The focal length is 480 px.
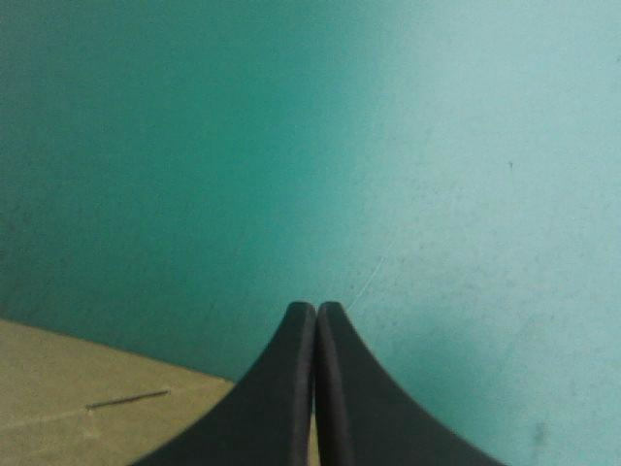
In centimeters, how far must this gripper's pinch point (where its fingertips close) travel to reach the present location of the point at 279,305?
17.3

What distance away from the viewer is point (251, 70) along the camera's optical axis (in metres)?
0.340

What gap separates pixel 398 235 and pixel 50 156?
264mm

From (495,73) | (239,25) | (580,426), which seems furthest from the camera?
(239,25)

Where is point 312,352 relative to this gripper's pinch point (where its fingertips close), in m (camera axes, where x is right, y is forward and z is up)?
(-0.001, -0.026, 0.003)

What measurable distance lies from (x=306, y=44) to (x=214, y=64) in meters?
0.068

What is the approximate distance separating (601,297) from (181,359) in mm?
241

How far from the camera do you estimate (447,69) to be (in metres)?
0.305

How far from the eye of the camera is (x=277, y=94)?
1.081 feet

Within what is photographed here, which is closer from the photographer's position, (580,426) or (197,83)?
(580,426)

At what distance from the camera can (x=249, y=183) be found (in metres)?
0.317

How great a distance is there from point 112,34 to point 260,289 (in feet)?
0.782

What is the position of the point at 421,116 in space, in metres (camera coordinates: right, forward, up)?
(0.070, 0.301, 0.059)

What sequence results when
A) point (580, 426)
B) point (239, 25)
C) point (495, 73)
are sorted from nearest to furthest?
point (580, 426), point (495, 73), point (239, 25)

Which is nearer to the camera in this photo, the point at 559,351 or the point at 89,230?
the point at 559,351

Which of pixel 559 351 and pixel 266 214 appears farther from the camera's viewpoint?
pixel 266 214

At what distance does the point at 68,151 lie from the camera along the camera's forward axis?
36.0 centimetres

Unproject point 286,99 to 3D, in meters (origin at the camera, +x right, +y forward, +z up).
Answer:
(-0.016, 0.327, 0.076)

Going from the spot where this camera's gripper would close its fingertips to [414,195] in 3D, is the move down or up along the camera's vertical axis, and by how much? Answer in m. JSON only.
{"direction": "up", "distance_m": 0.041}

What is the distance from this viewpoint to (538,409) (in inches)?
9.78

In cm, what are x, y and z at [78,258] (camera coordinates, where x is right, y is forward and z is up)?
(-16.0, 33.4, -3.3)

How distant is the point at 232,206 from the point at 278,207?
1.27 inches

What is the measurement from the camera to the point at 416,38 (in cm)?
31.6

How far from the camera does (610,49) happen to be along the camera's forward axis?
284 millimetres

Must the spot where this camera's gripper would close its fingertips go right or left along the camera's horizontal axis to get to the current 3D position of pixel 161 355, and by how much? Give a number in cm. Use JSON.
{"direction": "left", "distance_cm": 9.4}

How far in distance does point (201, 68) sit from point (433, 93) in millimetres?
166

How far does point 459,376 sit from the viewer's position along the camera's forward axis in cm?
26.0
